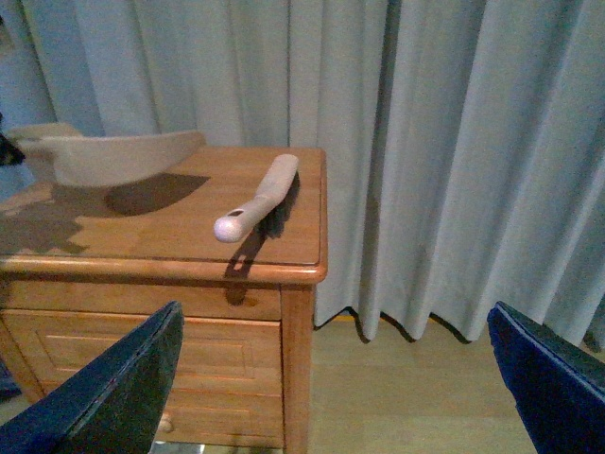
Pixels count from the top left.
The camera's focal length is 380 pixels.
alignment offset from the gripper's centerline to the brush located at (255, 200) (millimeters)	60 left; 105 down
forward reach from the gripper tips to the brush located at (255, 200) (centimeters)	29.1
